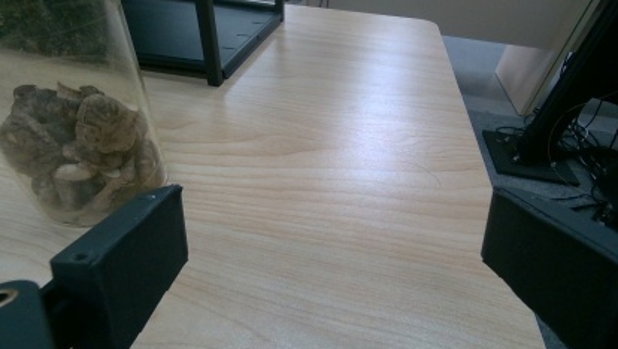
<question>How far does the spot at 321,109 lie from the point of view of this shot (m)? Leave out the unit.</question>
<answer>0.25</answer>
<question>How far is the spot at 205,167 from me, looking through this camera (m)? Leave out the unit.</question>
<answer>0.19</answer>
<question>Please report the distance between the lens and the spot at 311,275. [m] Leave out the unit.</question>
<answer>0.14</answer>
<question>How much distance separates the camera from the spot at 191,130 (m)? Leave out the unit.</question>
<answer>0.22</answer>
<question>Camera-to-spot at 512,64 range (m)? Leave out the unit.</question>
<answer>1.80</answer>
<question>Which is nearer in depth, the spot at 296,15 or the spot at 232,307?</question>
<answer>spot at 232,307</answer>
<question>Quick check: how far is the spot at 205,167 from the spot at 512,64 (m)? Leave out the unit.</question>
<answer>2.09</answer>
